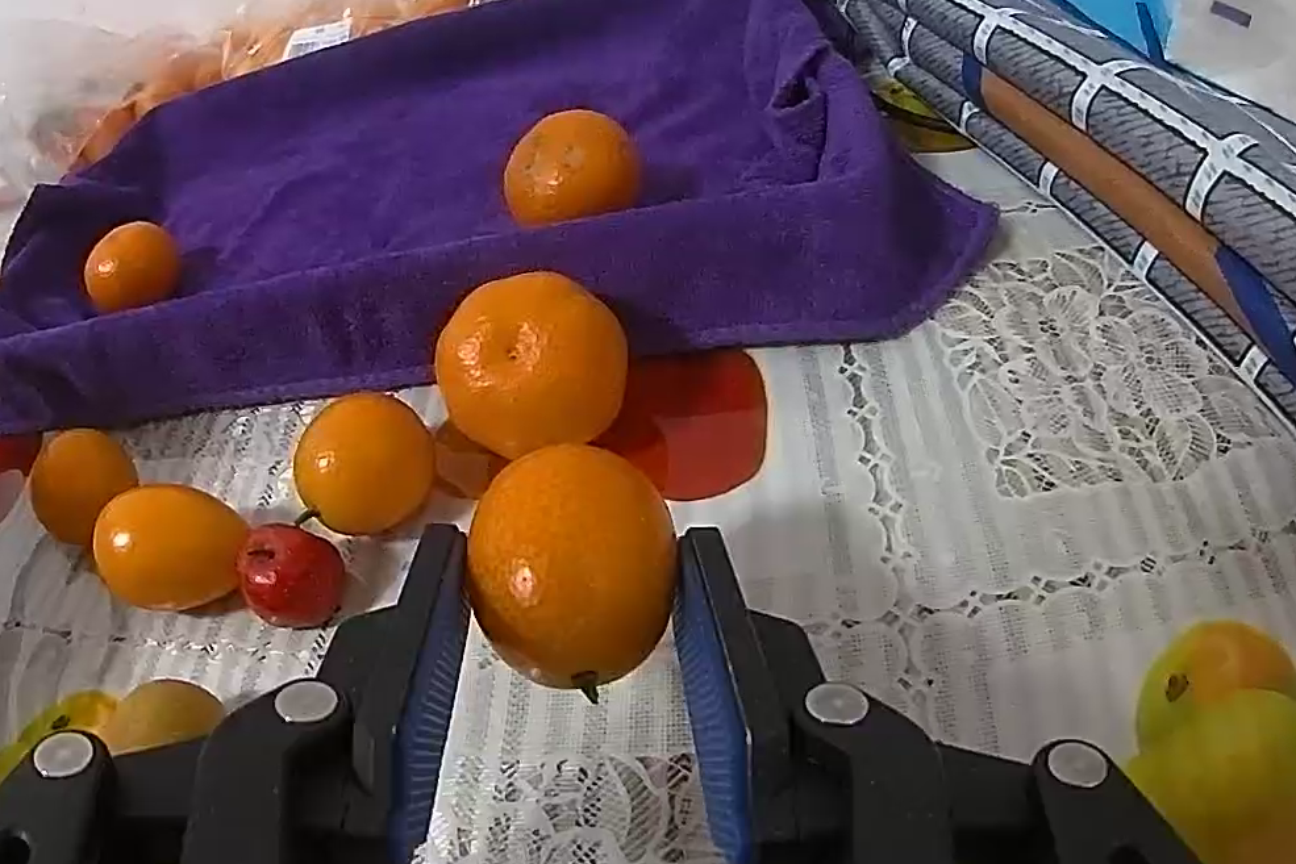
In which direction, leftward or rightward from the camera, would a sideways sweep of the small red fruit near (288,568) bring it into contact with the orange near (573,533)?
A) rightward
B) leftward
A)
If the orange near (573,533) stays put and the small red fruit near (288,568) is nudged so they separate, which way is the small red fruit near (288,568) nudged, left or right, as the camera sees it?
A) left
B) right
A)
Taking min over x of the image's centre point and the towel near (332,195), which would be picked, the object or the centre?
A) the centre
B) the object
B)
